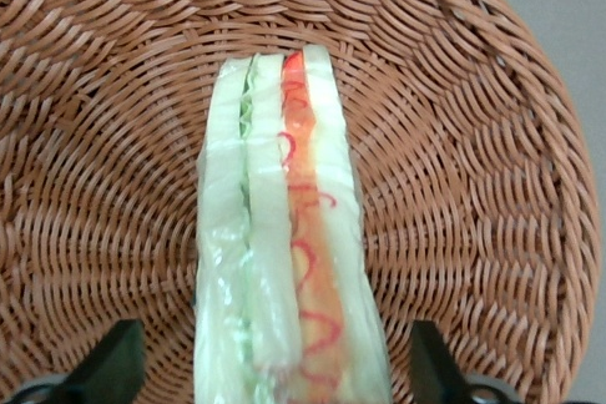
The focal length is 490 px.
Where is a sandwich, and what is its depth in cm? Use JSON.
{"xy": [283, 269], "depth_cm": 12.9}
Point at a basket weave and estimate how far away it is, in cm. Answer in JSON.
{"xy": [64, 157], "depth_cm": 22.4}
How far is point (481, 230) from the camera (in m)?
0.232
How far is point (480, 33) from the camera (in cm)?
18.3
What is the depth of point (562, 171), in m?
0.191
